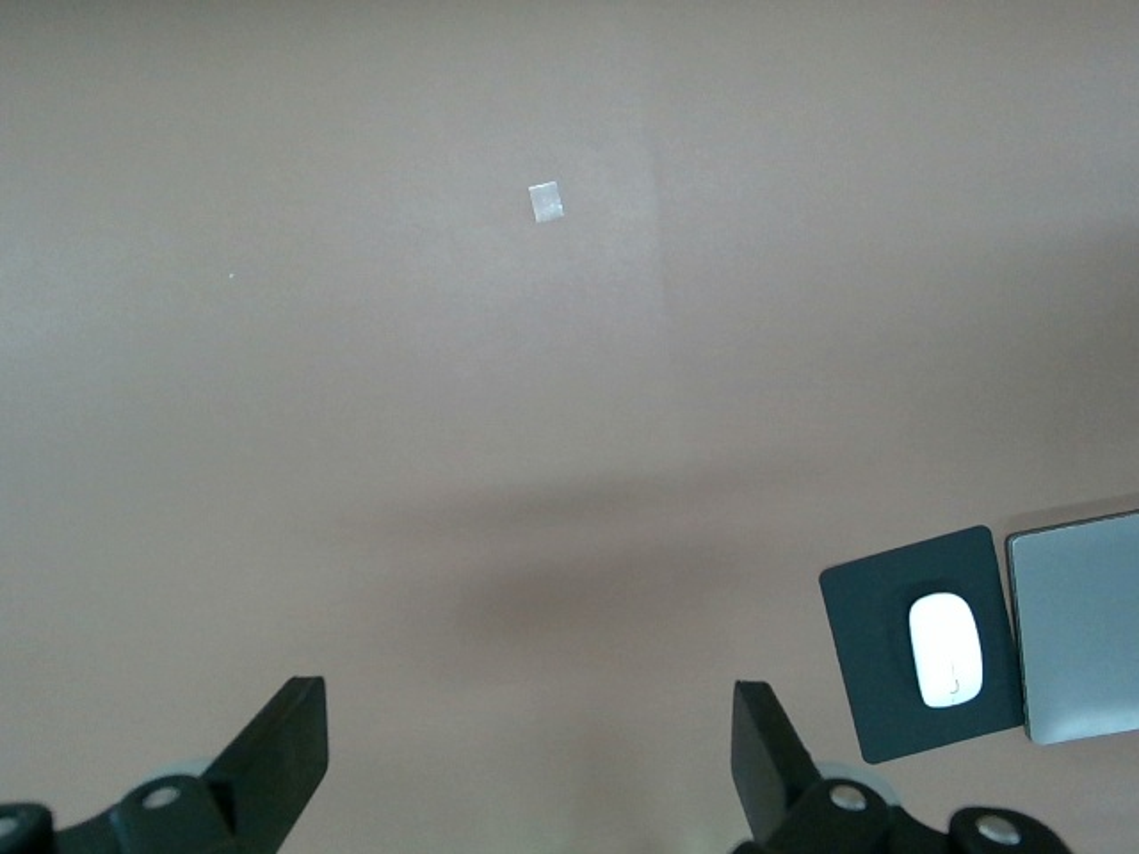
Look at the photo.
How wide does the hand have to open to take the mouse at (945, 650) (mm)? It measures about 58 mm.
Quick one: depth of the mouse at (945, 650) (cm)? Roughly 62.4 cm from the viewpoint.
